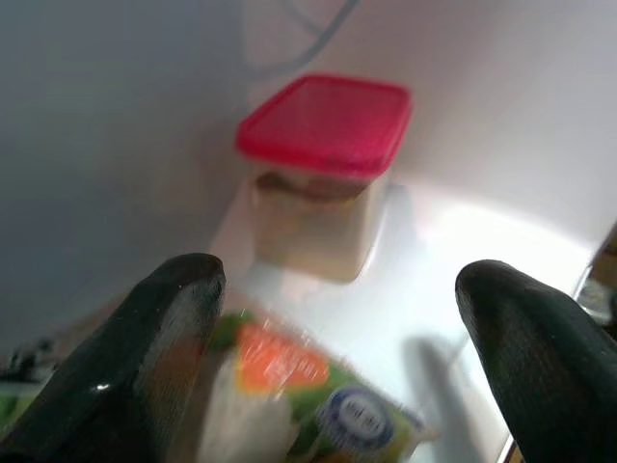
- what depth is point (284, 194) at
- About 18.8 centimeters
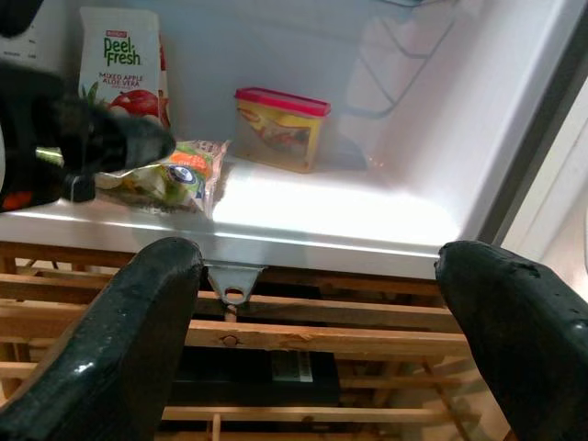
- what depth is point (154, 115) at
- About 35.3 centimeters
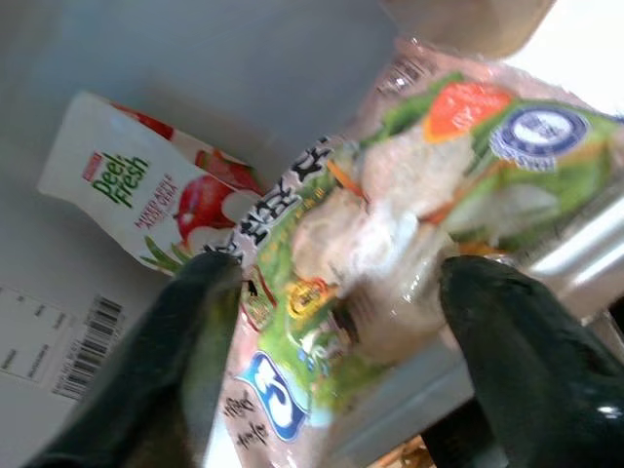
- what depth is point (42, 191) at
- About 23.0 centimeters
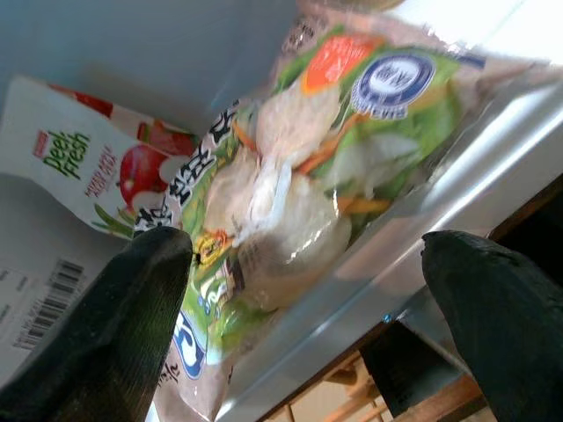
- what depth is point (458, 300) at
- About 8.3 centimeters
